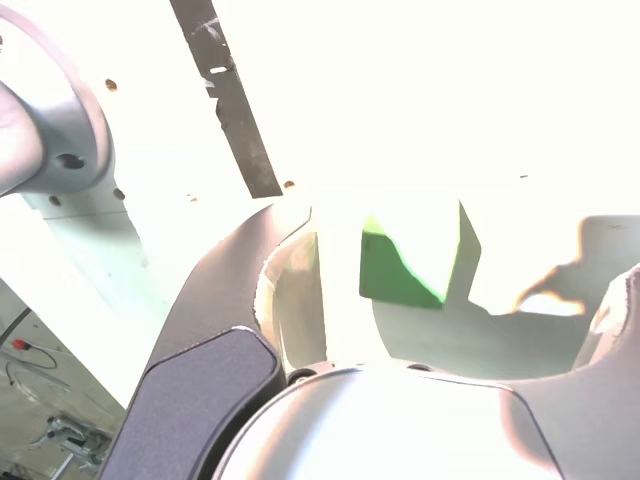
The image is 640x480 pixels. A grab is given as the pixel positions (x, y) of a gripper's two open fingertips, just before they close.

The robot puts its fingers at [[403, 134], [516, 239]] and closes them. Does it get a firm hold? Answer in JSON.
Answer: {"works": false, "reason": "misses"}

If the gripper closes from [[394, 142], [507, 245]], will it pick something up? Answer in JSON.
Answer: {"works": false, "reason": "slips"}

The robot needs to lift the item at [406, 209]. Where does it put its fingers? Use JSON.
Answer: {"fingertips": [[345, 222], [471, 248]]}

